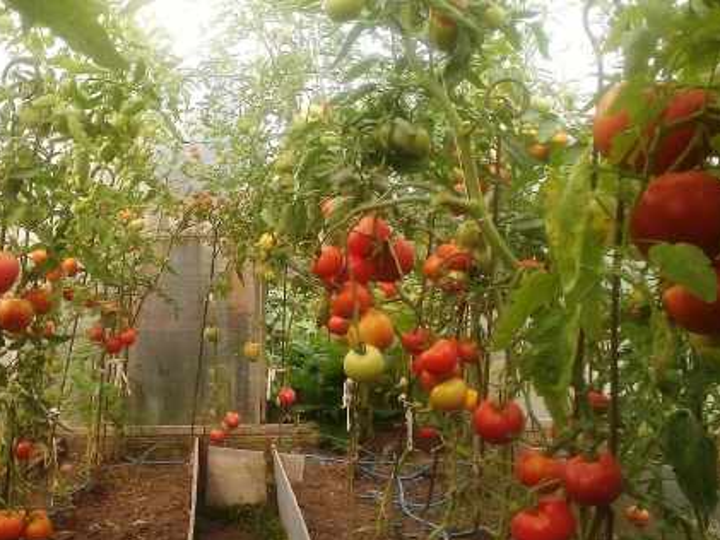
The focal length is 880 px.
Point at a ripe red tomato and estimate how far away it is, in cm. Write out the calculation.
Position in the image: (643, 142)
Opposite edges: (594, 127), (705, 140)
Size in the image = √((705 - 594)² + (140 - 127)²) = 112 px
Actual size ≈ 8.2 cm
Distance = focal length × actual size / size in the image = 880 × 8.2 / 112 = 64.4 cm
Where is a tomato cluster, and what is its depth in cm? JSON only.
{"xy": [676, 193], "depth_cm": 60.5}
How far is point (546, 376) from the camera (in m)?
0.768
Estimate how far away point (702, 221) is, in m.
0.601
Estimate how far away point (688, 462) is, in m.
0.770
